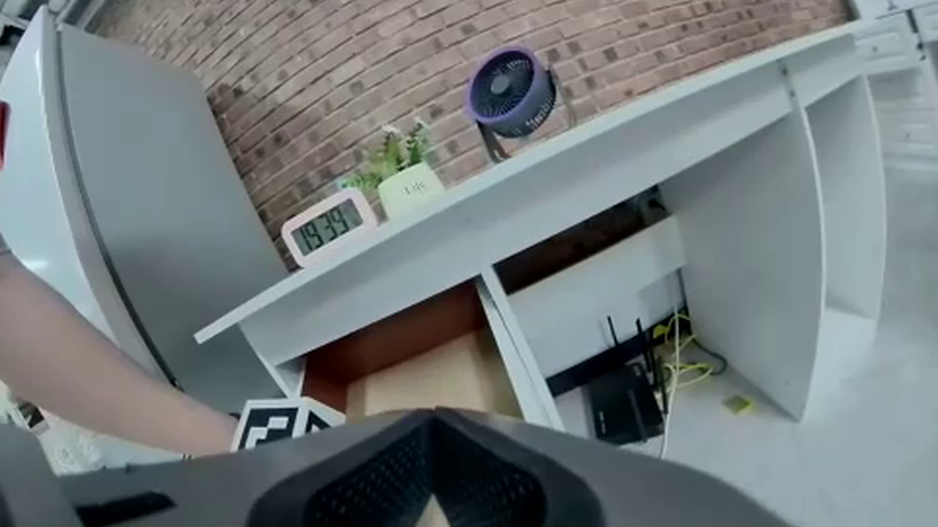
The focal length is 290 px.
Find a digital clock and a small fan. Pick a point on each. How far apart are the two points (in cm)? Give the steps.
Digital clock: at (340, 217), depth: about 42.1 cm
Small fan: at (513, 92), depth: about 45.1 cm
Difference across the image: about 35.4 cm
Depth difference = 45.1 - 42.1 = 3.0 cm
Distance = sqrt(difference across the image^2 + depth difference^2) = sqrt(35.4^2 + 3.0^2) = 35.5 cm
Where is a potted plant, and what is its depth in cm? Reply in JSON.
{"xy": [396, 172], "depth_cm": 56.2}
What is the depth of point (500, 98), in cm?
46.8
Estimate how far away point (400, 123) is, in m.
0.779
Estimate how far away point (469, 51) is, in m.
0.718
